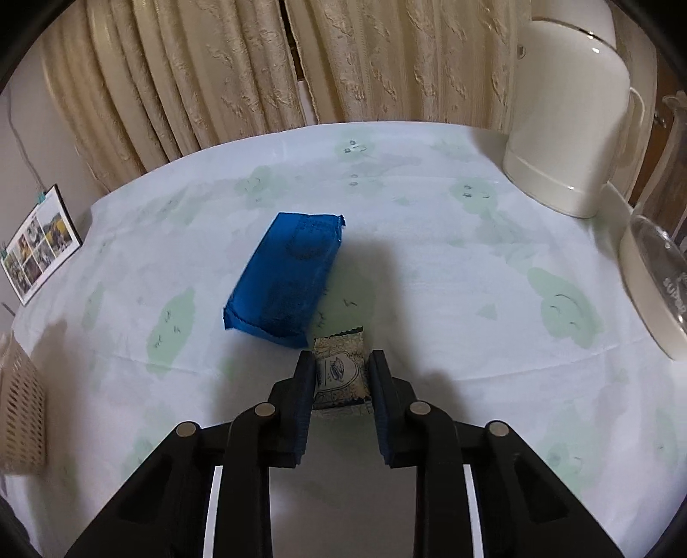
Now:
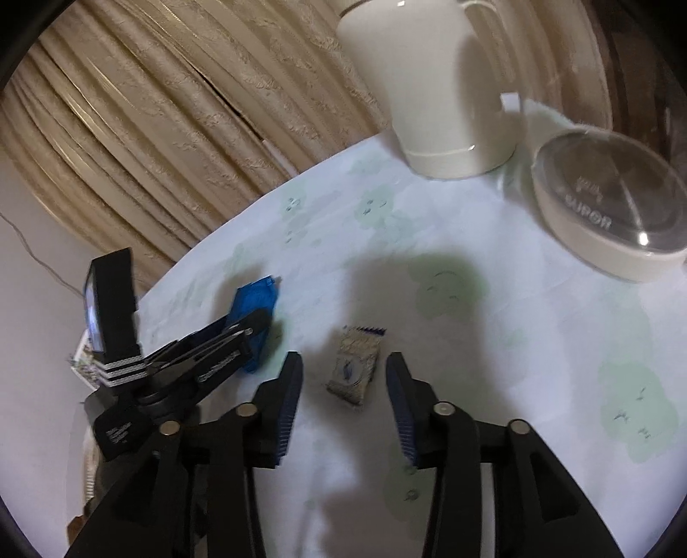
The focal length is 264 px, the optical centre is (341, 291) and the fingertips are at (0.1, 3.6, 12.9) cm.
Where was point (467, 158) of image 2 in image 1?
[574, 198]
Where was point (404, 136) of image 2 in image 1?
[524, 146]
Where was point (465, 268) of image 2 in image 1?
[583, 299]
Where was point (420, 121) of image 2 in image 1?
[552, 143]
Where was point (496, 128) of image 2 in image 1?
[599, 189]
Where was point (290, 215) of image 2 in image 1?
[350, 158]
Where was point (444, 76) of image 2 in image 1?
[599, 128]
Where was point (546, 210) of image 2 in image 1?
[631, 276]
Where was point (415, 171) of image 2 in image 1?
[512, 181]
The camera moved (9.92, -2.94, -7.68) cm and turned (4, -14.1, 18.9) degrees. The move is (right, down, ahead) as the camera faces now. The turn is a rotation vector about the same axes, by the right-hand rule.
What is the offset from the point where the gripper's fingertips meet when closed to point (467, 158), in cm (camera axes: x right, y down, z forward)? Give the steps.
In image 1: (574, 198)
Lens distortion: too large to triangulate
Depth: about 19.1 cm
Right of the camera: about 11.0 cm
Down from the camera: about -11.7 cm
Offset = (right, down, depth) - fingertips = (11.0, -11.7, 19.1) - (0.1, 3.6, 12.9) = (10.9, -15.3, 6.2) cm
Is that point where the fingertips would close? no
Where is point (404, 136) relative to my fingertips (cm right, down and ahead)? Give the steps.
In image 1: (524, 146)
Lens distortion: too large to triangulate
Depth: about 21.6 cm
Right of the camera: about 6.0 cm
Down from the camera: about -14.8 cm
Offset = (right, down, depth) - fingertips = (6.0, -14.8, 21.6) - (0.1, 3.6, 12.9) = (5.9, -18.4, 8.7) cm
Is that point where the fingertips would close? no
